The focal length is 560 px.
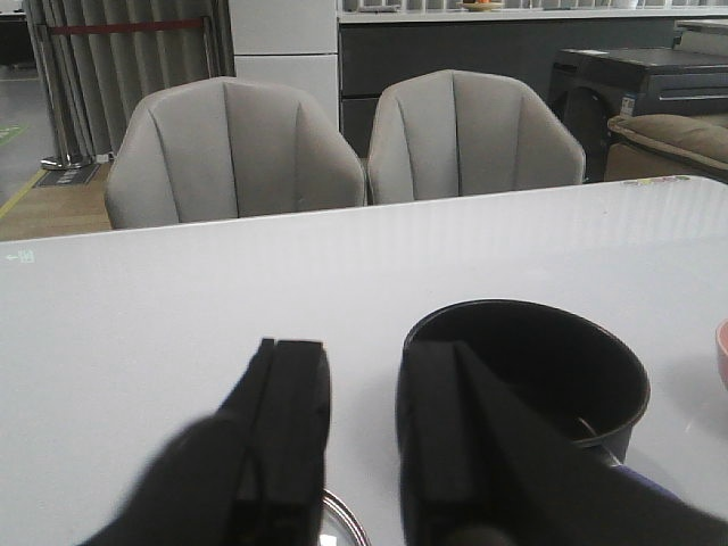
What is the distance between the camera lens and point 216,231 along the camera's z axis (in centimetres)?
84.1

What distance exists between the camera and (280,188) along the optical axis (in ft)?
3.77

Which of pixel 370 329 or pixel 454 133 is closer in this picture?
pixel 370 329

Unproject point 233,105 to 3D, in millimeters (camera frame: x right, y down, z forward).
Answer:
(-266, -289, 1135)

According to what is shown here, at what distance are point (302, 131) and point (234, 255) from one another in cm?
43.5

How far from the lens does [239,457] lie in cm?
7.5

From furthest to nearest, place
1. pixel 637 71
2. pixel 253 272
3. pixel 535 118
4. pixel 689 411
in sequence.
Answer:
pixel 637 71, pixel 535 118, pixel 253 272, pixel 689 411

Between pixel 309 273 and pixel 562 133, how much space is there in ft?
2.41

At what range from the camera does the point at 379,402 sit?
488 millimetres

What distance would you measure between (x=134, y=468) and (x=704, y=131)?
1.72 metres

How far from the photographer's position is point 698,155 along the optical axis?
1.60 metres

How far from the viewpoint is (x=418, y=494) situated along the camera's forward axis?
79 millimetres

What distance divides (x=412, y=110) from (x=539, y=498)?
1187 millimetres

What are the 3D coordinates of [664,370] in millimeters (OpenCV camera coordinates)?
(284, 116, 533)

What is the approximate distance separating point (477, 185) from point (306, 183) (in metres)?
0.40

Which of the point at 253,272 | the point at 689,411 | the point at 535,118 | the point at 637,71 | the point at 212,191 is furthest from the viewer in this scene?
the point at 637,71

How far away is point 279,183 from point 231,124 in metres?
0.15

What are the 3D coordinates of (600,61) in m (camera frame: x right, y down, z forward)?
(0.870, -0.688, 2.082)

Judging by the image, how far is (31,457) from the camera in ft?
1.45

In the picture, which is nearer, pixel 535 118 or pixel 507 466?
pixel 507 466

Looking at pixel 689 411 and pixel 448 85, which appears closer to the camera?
pixel 689 411

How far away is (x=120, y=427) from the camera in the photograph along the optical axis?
47.3 cm

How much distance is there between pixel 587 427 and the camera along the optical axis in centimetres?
44.9
